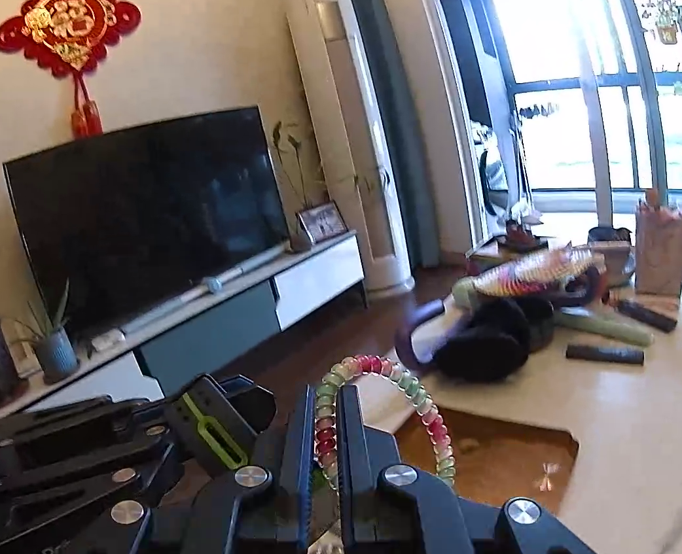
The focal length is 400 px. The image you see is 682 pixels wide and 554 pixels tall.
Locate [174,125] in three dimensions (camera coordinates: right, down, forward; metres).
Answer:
(-0.625, -0.581, 1.361)

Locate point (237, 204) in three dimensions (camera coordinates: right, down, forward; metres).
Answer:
(-0.422, -0.302, 1.605)

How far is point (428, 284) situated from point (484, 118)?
4.887ft

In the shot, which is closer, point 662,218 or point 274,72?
point 662,218

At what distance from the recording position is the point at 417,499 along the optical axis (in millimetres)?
69

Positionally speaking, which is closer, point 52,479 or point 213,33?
point 52,479

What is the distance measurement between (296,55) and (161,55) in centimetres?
75.2

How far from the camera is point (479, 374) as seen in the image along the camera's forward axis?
0.597 metres

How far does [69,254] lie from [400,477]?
1.356m

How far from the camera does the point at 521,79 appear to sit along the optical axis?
3.056 m

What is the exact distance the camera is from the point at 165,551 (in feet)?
0.186

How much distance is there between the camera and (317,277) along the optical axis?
1.768 metres

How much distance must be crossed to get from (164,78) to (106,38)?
0.340 meters

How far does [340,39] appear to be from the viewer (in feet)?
5.884

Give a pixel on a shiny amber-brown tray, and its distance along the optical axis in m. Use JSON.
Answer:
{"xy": [510, 456], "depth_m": 0.447}

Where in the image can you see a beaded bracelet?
[393,391]

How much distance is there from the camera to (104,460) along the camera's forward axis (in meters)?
0.097

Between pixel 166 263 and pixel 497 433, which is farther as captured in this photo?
pixel 166 263

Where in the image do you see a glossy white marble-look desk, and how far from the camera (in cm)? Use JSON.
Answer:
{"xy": [622, 437], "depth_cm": 40.8}

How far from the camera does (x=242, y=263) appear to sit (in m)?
1.640
